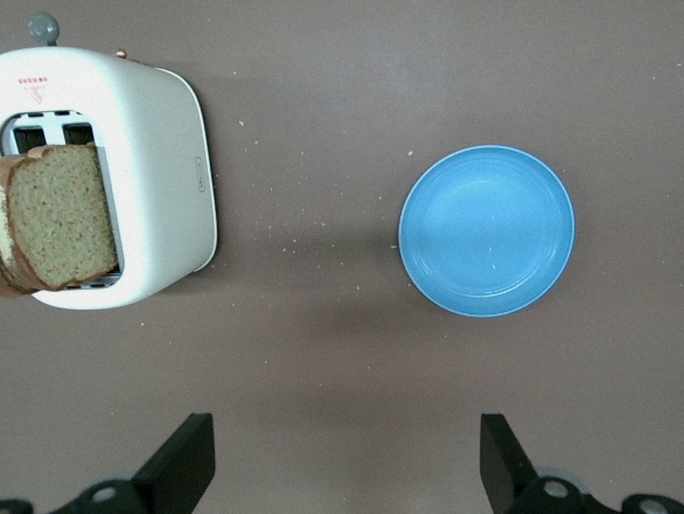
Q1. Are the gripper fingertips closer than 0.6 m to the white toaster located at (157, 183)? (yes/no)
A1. yes

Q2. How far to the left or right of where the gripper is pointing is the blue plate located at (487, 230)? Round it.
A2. right by 0.14 m

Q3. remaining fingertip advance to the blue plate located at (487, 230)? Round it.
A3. about 0.37 m

